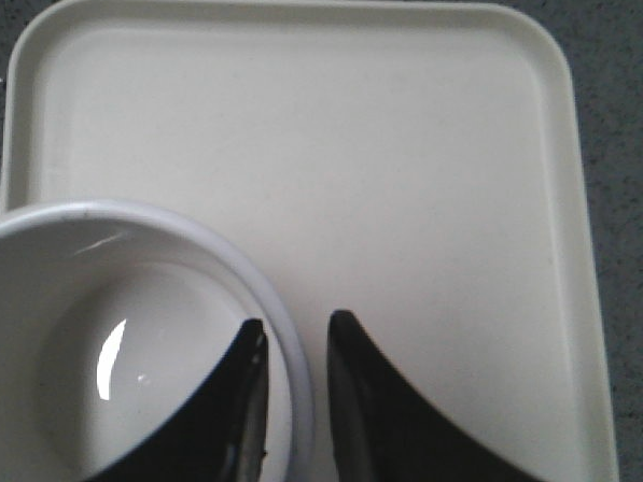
(1) Tell me the horizontal and vertical moves to align the end effector with the plate at column 385, row 127.
Solution: 3 cm to the right and 3 cm up, then it's aligned.
(2) Project the fingertip-to-plate at column 385, row 127 vector onto the approach axis: how long is it?
Solution: 12 cm in the pointing direction.
